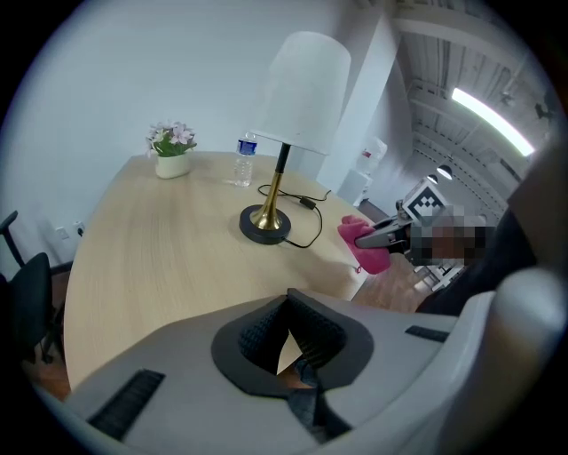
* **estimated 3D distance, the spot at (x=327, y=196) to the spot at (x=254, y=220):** 48.7 cm
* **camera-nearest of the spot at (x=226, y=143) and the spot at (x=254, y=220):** the spot at (x=254, y=220)
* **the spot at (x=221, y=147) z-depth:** 77.3 cm
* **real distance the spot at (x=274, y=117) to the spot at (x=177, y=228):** 29.2 cm
